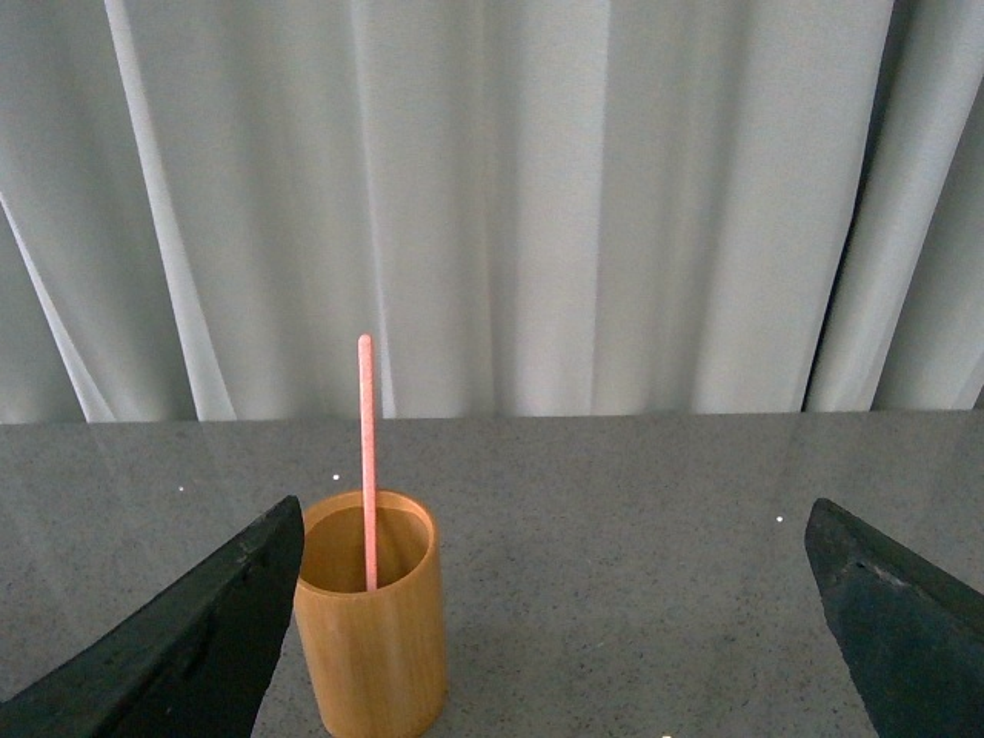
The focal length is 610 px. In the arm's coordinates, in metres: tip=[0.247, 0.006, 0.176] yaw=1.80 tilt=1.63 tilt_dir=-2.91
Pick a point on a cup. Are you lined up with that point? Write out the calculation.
Cup: at (374, 644)
Spot straight below the gripper: below the image
Gap right in the image ≈ -0.072 m
Gap up in the image ≈ 0.129 m
Image right, in the arm's axes = (cos(yaw), sin(yaw)) = (cos(1.80), sin(1.80)) = (-0.227, 0.974)
Image up, in the arm's axes = (-sin(yaw), cos(yaw)) = (-0.974, -0.227)
Move = gap right × image right + gap up × image up = -0.072 × (-0.227, 0.974) + 0.129 × (-0.974, -0.227) = (-0.109, -0.099) m
New position = tip + move = (0.247, 0.006) + (-0.109, -0.099) = (0.138, -0.093) m
Length of the move = √((-0.109)² + (-0.099)²) = 0.147 m
Lined up (within 0.02 m)? 0.147 ≥ 0.02, so no
